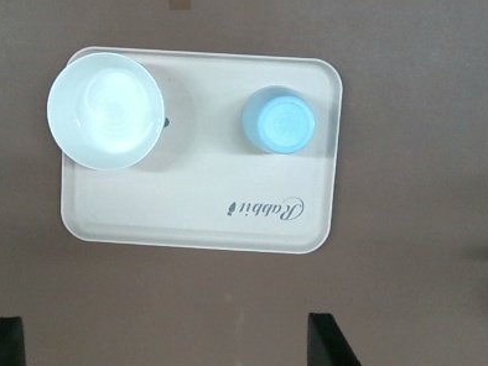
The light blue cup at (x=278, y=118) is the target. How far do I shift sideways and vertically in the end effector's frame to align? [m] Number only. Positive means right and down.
[0.084, -0.060]
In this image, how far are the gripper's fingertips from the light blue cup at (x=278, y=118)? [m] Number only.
0.305
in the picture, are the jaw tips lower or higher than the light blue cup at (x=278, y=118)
lower
